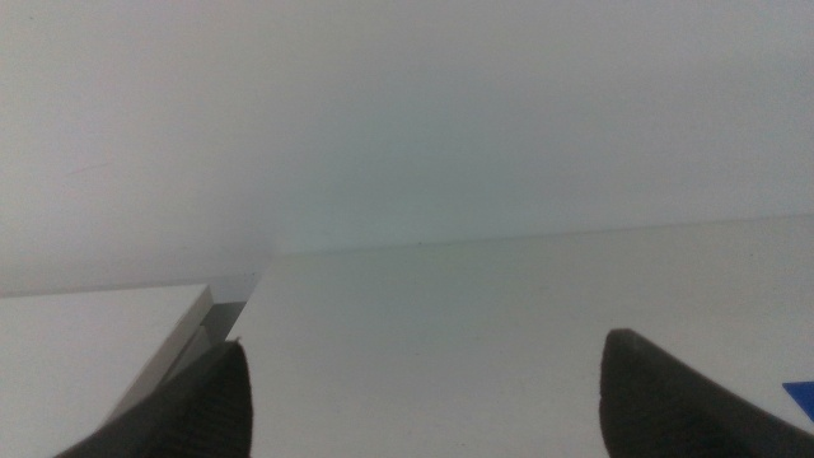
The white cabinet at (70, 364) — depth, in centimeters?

50.8

